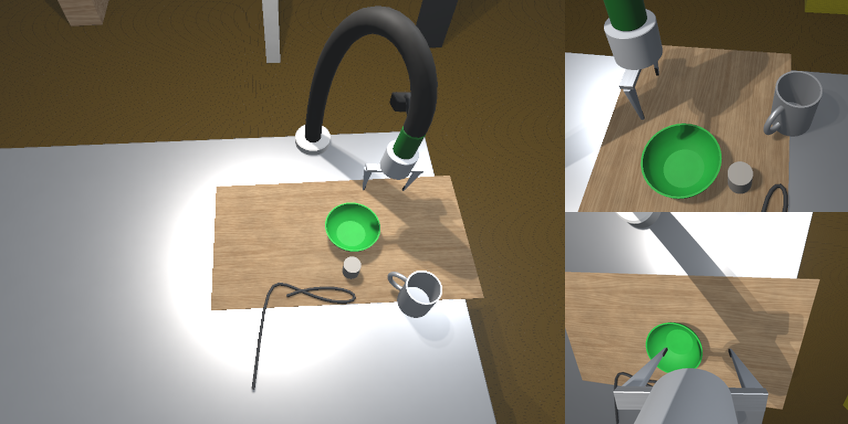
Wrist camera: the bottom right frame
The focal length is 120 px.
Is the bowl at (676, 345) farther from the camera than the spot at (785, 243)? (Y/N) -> Y
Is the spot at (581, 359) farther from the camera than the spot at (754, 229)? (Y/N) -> Y
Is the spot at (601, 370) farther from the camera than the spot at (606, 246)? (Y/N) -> Y
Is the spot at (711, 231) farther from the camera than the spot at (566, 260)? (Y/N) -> N
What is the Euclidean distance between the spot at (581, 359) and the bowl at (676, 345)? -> 297 mm
